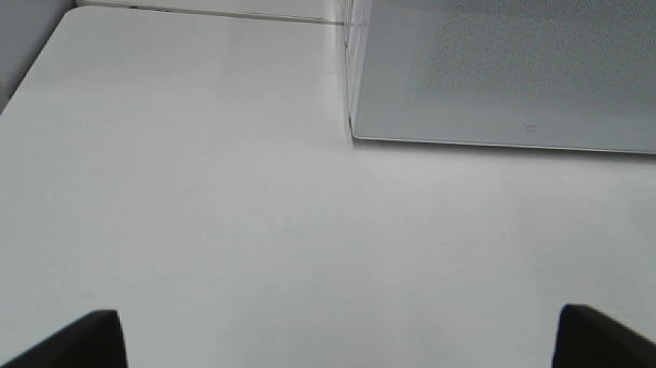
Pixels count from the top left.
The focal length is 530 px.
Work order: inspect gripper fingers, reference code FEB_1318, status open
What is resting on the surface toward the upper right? A grey object with a dotted or mesh-like face
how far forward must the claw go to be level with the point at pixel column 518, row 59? I'd say 38.7 cm.
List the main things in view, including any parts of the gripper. Grey mesh-faced object, flat surface, two black gripper tips
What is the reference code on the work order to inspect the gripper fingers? The reference code is FEB_1318.
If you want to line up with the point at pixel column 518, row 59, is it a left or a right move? Right!
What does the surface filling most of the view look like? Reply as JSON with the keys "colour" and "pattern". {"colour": "white", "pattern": "plain"}
